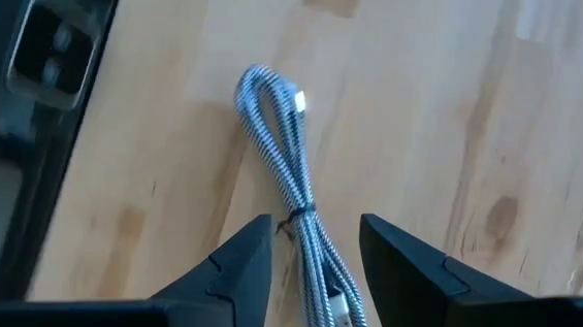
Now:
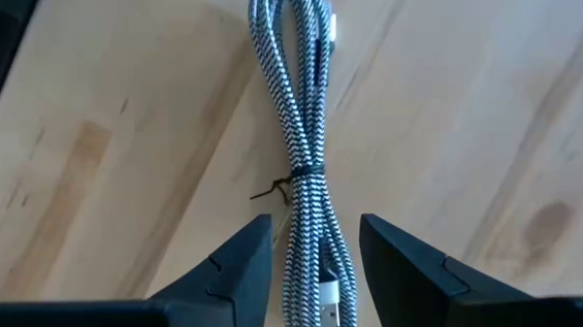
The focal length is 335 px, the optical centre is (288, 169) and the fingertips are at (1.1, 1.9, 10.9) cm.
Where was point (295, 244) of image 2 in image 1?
[304, 270]
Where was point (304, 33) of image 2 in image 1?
[279, 111]
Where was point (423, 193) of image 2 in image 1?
[397, 209]
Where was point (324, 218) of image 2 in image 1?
[323, 245]
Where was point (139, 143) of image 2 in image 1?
[168, 215]
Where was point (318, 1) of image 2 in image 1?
[286, 85]
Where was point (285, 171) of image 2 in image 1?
[285, 215]
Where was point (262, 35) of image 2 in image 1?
[247, 117]
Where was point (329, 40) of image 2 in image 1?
[298, 111]
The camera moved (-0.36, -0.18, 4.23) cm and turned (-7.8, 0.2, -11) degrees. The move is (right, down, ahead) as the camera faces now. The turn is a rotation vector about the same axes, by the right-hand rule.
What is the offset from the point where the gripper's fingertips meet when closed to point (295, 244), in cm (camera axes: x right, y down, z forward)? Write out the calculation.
Same point in image 1: (304, 270)
Lens distortion: small
Corrected for the turn = (304, 270) rotated by (7.8, -0.2, 11) degrees = (288, 223)
Parallax in y = 223 - 244 = -21 px
Pixels from centre = 223 - 169 = 54 px
Depth = (focal length * move down - pixels from centre * move ahead) / parallax = (335 * (-0.18) - 54 * 4.23) / (-21) = (-60.3 - 228.42) / (-21) = -288.72 / (-21) = 13.7 cm
Right of the camera = (x - centre x) * depth / focal length = (295 - 288) * 13.7 / 335 = 0.3 cm
Down from the camera = (y - centre y) * depth / focal length = (244 - 169) * 13.7 / 335 = 3.1 cm
From the fingertips = (right, down, depth) - fingertips = (0.3, 3.1, 13.7) - (1.1, 1.9, 10.9) = (-0.8, 1.2, 2.8) cm
Between the fingers? no
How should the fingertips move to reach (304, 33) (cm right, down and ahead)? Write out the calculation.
Same point in image 1: (279, 111)
Lens distortion: small
Corrected for the turn = (279, 111) rotated by (7.8, -0.2, 11) degrees = (294, 62)
Parallax in y = 62 - 33 = 29 px
Pixels from centre = 62 - 169 = -107 px
Depth = (focal length * move down - pixels from centre * move ahead) / parallax = (335 * (-0.18) - (-107) * 4.23) / 29 = (-60.3 - (-452.61)) / 29 = 392.31 / 29 = 13.5 cm
Right of the camera = (x - centre x) * depth / focal length = (304 - 288) * 13.5 / 335 = 0.6 cm
Down from the camera = (y - centre y) * depth / focal length = (33 - 169) * 13.5 / 335 = -5.5 cm
From the fingertips = (right, down, depth) - fingertips = (0.6, -5.5, 13.5) - (1.1, 1.9, 10.9) = (-0.5, -7.4, 2.6) cm
Between the fingers? no
